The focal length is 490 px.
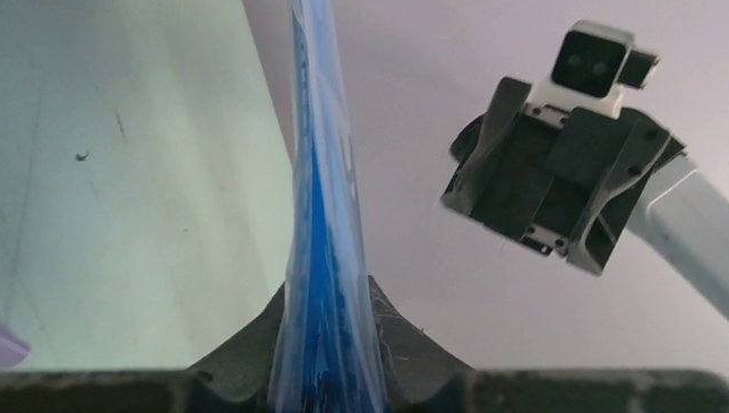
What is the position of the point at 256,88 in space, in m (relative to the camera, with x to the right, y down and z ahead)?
(-0.125, -0.135, 0.560)

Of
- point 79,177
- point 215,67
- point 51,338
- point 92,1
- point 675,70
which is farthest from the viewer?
point 675,70

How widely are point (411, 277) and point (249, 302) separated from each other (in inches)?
12.23

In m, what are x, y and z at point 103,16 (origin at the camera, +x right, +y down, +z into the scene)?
(-0.167, -0.122, 0.306)

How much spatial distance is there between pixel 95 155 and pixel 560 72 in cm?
30.6

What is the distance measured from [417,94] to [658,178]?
12.57 inches

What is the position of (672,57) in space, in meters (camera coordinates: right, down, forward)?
(0.356, -0.172, 0.584)

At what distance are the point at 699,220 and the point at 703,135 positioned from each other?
0.291 m

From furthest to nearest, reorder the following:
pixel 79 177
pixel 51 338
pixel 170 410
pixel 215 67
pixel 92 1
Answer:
pixel 215 67 > pixel 92 1 > pixel 79 177 > pixel 51 338 > pixel 170 410

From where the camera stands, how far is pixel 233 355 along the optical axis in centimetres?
8.3

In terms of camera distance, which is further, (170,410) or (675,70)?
(675,70)

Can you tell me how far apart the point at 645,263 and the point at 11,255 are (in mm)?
672

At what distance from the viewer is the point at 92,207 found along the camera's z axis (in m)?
0.255

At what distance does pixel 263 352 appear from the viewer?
0.085 meters

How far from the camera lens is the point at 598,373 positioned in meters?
0.036

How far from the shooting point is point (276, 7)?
0.623m

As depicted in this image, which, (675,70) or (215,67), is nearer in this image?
(215,67)

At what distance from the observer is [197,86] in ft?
1.364

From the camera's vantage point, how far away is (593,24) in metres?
0.349

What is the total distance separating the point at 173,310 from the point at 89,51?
167mm

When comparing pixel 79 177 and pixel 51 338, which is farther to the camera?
pixel 79 177

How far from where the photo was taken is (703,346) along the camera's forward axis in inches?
25.37

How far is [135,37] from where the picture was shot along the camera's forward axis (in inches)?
13.27
